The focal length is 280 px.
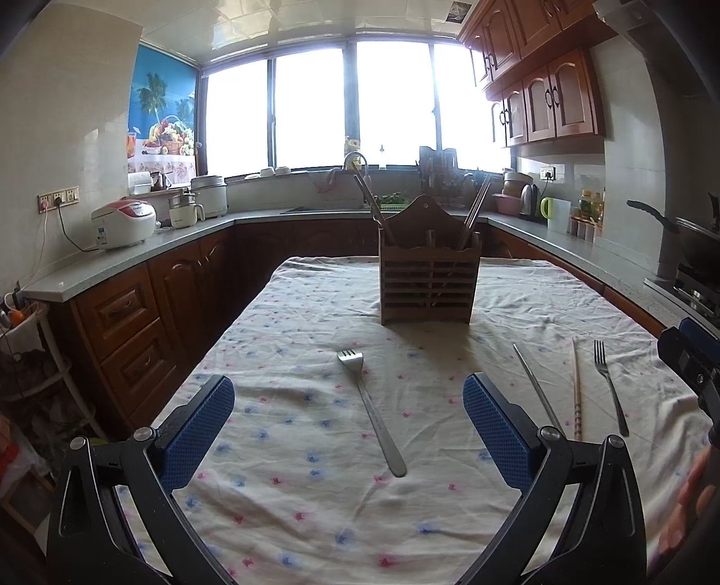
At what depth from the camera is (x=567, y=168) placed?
1.123m

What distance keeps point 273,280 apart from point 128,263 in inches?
23.81

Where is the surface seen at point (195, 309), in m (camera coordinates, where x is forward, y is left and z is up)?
(1.162, 0.703, -0.067)

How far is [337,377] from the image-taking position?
0.965 feet

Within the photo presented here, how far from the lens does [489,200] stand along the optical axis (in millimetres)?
1631

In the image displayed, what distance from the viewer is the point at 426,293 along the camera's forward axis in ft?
1.272

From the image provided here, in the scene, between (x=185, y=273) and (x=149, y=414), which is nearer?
(x=149, y=414)

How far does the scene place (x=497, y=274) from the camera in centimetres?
60.4

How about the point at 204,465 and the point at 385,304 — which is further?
the point at 385,304

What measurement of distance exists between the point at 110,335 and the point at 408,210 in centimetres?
93.4

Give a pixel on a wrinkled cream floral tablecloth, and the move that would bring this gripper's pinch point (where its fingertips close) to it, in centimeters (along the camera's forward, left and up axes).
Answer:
[315, 518], offset (1.4, 2.1, -11.8)

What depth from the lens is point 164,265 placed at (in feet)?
3.054

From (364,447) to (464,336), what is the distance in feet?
0.739

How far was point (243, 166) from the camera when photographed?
205.3cm

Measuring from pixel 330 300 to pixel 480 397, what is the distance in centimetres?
40.6

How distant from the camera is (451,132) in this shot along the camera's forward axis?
1773 millimetres

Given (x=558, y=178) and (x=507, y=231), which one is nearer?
(x=507, y=231)

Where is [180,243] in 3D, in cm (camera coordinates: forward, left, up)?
(102.7, 71.1, 22.4)

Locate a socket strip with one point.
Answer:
(59, 198)

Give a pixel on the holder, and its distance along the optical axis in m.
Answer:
(428, 288), 0.382 m
